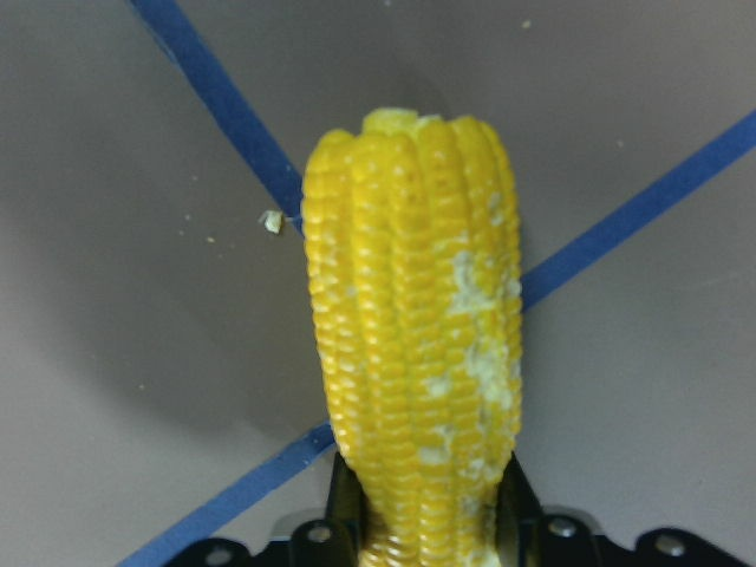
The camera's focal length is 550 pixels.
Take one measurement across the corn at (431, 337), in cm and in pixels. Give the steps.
Real size ~ 4.7 cm
Opposite edges: (316, 341), (519, 334)
Size in the image = sqrt((519 - 316)**2 + (341 - 334)**2) = 203 px
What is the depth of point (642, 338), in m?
0.18
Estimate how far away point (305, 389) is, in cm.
16.6
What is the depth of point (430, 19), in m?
0.15
